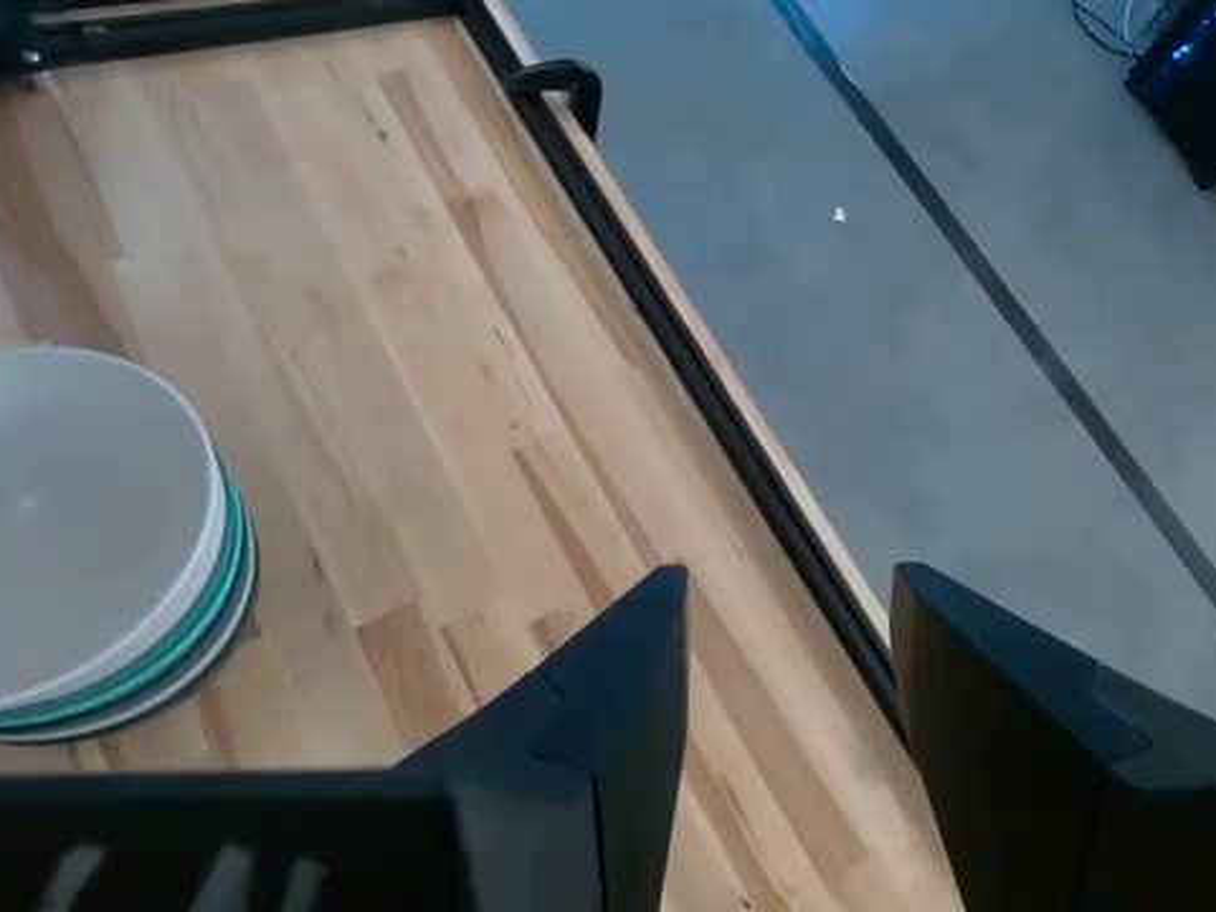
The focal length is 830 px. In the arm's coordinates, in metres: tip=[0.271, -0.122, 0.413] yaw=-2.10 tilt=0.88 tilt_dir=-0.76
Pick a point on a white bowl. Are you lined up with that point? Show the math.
White bowl: at (62, 518)
Going straight down, the gripper lands at: (539, 828)
Offset right in the image: about -0.228 m
Offset up in the image: about 0.110 m
Image right, in the arm's axes = (cos(yaw), sin(yaw)) = (cos(-2.10), sin(-2.10)) = (-0.505, -0.863)
Image up, in the arm's axes = (-sin(yaw), cos(yaw)) = (0.863, -0.505)
Move = offset right * image right + offset up * image up = -0.228 * (-0.505, -0.863) + 0.110 * (0.863, -0.505) = (0.210, 0.141) m
Goal = tip + move = (0.271, -0.122) + (0.210, 0.141) = (0.481, 0.019) m
Distance to move = sqrt(0.210^2 + 0.141^2) = 0.253 m
Lined up (within 0.02 m)? 0.253 >= 0.02, so no
